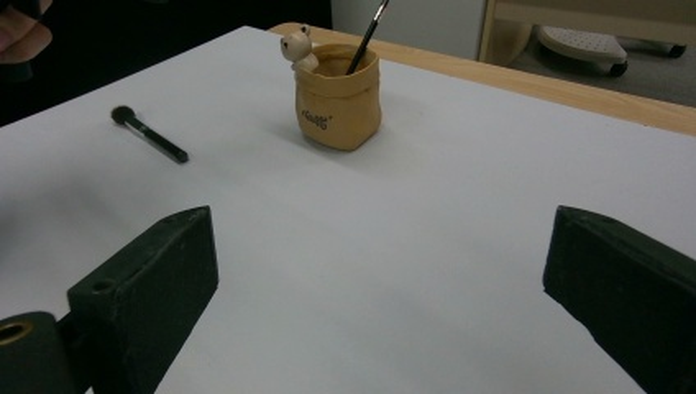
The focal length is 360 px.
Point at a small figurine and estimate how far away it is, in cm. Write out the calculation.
Location: (296, 43)
Endpoints: (282, 54), (311, 47)
Span in the image = √((311 − 282)² + (54 − 47)²) = 30 px
True span ≈ 2.5 cm
Depth = focal length × true span / span in the image = 360 × 2.5 / 30 = 30.0 cm
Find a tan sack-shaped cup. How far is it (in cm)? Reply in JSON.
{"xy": [337, 97], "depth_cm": 30.5}
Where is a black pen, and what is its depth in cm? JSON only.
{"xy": [123, 119], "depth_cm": 41.6}
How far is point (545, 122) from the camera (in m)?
0.350
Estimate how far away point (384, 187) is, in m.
0.304
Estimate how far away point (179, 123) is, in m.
0.413
